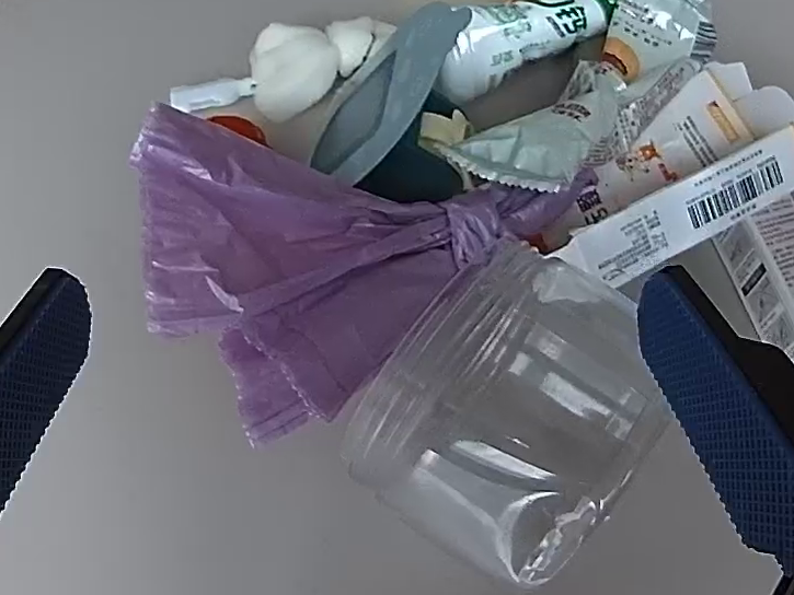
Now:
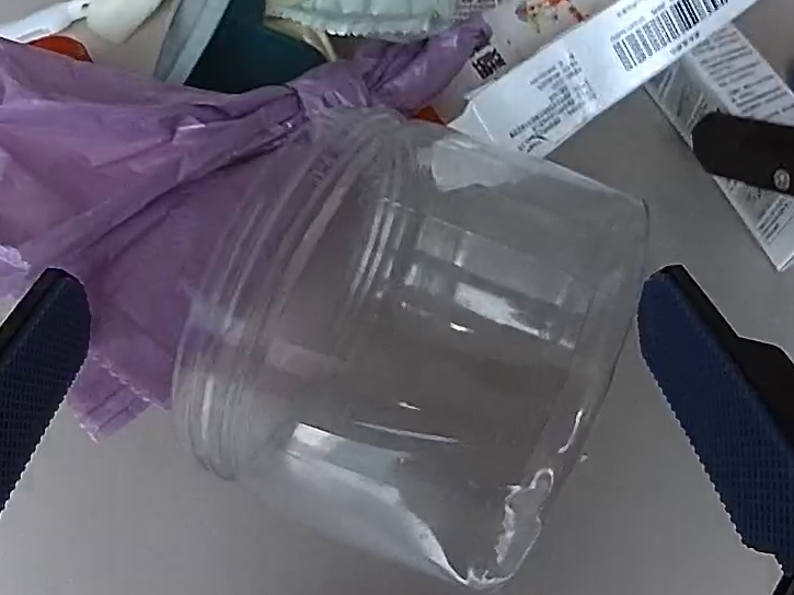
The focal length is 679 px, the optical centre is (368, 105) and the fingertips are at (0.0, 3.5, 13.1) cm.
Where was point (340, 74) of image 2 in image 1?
[479, 203]
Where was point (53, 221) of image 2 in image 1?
[263, 281]
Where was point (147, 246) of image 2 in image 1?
[328, 307]
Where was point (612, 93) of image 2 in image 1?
[681, 244]
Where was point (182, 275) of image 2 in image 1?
[355, 332]
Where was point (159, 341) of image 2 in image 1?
[336, 379]
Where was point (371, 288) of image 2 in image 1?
[487, 366]
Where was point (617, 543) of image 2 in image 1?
[633, 579]
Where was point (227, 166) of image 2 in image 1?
[389, 259]
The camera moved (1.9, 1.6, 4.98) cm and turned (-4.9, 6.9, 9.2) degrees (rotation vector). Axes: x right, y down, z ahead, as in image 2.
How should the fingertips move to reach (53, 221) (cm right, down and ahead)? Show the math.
In image 1: (263, 281)
Lens distortion: too large to triangulate
Estimated depth: about 11.5 cm
Right of the camera: about -5.8 cm
Down from the camera: about 2.2 cm
From the fingertips = (right, down, depth) - fingertips = (-5.8, 2.2, 11.5) - (0.0, 3.5, 13.1) = (-5.8, -1.3, -1.6) cm
Would the fingertips close on that exact spot? no
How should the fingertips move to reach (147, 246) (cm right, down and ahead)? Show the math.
In image 1: (328, 307)
Lens distortion: too large to triangulate
Estimated depth: about 12.2 cm
Right of the camera: about -4.2 cm
Down from the camera: about 2.7 cm
From the fingertips = (right, down, depth) - fingertips = (-4.2, 2.7, 12.2) - (0.0, 3.5, 13.1) = (-4.2, -0.8, -0.9) cm
Would the fingertips close on that exact spot? maybe
